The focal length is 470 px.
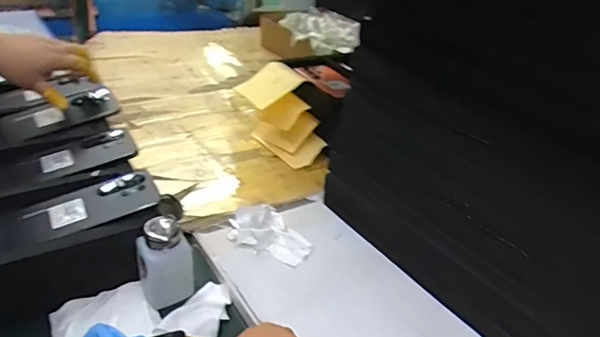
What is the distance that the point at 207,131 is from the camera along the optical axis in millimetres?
913

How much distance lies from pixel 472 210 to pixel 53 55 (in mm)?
606

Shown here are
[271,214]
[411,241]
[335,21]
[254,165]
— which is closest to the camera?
[411,241]

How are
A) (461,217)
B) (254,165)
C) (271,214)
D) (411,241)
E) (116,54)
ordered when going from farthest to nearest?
(116,54)
(254,165)
(271,214)
(411,241)
(461,217)

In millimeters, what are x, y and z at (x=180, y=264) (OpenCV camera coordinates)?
(-135, 109, 530)

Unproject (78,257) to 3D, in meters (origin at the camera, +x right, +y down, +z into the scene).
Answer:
(-0.250, 0.100, 0.526)

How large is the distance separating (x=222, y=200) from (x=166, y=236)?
25.2 centimetres

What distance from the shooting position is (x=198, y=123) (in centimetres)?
93.5

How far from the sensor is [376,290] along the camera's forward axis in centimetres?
59.3

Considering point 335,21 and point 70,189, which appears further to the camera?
point 335,21

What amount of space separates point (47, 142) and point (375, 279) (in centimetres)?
50.0

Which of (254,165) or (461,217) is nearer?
(461,217)

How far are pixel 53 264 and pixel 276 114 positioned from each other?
0.454m

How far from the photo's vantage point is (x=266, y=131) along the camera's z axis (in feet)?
2.841

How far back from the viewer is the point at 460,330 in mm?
554

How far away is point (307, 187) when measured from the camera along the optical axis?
805 mm

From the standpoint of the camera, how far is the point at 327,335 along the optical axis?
52.5cm

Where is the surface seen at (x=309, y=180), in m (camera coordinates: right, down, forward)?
(0.017, 0.022, 0.815)

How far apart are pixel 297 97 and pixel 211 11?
42.29 inches

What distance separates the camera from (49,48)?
66.2cm

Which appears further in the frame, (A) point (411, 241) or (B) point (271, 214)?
(B) point (271, 214)

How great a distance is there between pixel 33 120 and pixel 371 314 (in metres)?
0.557

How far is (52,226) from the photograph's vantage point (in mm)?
521
